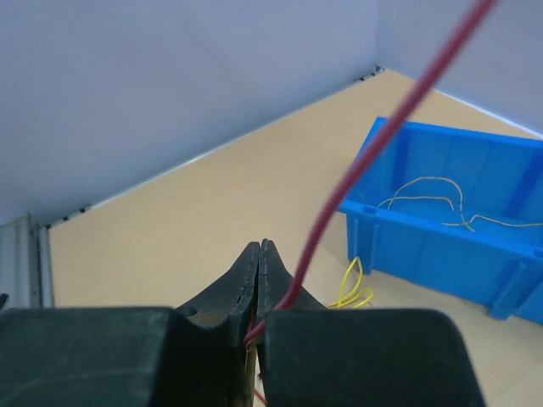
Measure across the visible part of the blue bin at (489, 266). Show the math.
Physical size ≈ 17.3 cm
Edge pixels: (437, 289), (461, 129)
Size in the image = √((461 - 437)² + (289 - 129)²) = 162 px
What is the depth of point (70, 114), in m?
0.494
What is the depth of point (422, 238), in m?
0.304
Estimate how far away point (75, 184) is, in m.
0.560
